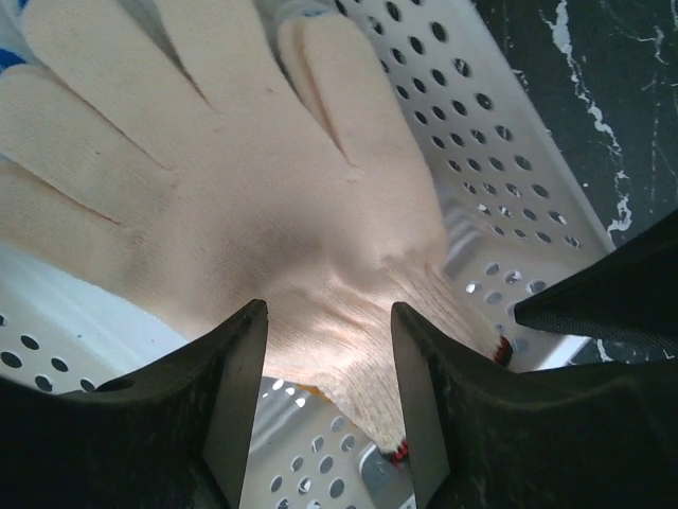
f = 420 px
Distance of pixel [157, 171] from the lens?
around 6in
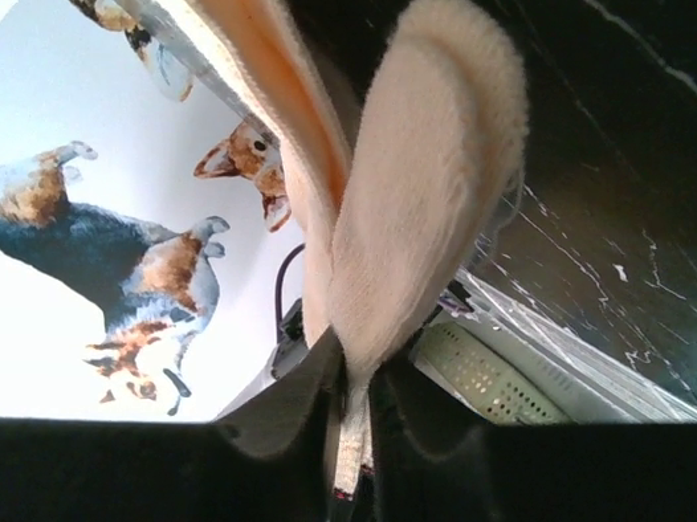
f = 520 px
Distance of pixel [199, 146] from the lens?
around 28in
